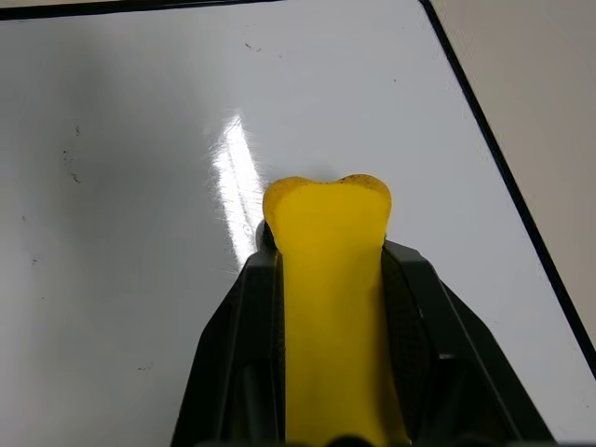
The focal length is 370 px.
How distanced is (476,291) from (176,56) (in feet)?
0.404

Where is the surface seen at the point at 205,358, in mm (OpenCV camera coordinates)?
(-15, 23, 63)

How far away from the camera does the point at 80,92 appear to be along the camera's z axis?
0.112 m

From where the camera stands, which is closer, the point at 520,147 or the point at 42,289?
the point at 42,289

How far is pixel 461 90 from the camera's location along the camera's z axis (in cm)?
13.9

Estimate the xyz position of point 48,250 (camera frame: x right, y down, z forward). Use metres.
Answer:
(-0.065, 0.007, 0.097)

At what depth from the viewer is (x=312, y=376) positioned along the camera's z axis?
0.083m

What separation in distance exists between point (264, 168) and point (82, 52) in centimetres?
6.8

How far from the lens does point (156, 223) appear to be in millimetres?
105

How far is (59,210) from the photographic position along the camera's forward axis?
0.331 ft

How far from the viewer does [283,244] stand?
9.2cm

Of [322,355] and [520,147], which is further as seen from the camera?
[520,147]

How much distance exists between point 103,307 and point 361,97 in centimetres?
10.6

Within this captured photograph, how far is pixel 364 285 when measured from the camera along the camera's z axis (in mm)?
90

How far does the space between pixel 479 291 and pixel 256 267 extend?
7.5 centimetres

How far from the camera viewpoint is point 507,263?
0.396ft

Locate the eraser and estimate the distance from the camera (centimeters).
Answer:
(331,279), 9.0 centimeters
